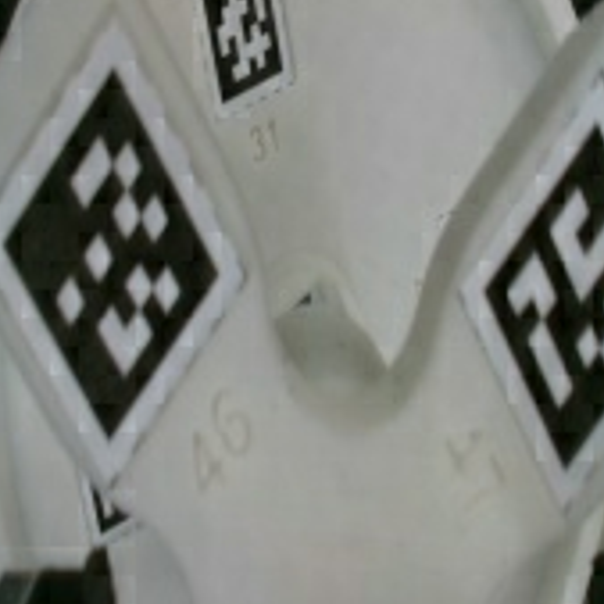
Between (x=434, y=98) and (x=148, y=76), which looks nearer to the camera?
(x=148, y=76)

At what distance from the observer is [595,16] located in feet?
0.25

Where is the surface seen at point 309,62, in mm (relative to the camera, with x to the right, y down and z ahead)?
(2, -41, 170)

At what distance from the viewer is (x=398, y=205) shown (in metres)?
0.18

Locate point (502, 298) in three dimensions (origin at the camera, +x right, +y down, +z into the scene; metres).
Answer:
(0.026, 0.000, 0.074)

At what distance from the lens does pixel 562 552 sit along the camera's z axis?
176 millimetres

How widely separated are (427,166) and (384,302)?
0.03 m

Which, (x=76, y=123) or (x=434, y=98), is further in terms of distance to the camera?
(x=434, y=98)

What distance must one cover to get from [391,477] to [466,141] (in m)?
0.11

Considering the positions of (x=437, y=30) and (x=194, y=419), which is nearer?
(x=194, y=419)

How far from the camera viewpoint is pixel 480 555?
3.00 inches

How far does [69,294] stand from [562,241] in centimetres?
6.3

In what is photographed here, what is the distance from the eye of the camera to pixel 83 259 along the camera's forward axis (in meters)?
0.07

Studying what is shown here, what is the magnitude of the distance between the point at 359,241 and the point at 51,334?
0.12 metres

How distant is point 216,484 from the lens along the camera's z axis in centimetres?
7.4

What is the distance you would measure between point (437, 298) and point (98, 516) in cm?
13.6

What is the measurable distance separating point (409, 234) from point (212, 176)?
116 millimetres

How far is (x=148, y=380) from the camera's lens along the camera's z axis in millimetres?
72

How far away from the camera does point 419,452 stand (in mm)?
75

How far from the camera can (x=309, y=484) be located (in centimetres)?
7.4

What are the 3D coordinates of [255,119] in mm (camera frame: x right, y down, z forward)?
(-14, -31, 171)
